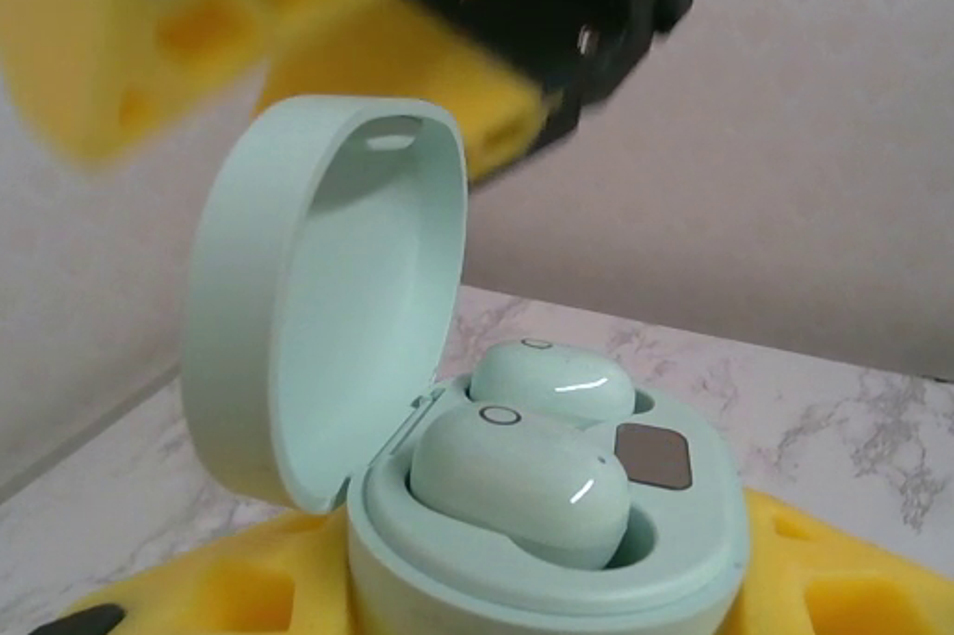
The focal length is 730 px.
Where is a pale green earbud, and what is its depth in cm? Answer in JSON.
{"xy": [505, 470], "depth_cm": 6.5}
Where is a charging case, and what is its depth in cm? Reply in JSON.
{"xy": [333, 225], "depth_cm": 8.1}
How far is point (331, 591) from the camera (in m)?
0.062
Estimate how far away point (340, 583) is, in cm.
6.4
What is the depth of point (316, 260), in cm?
7.9
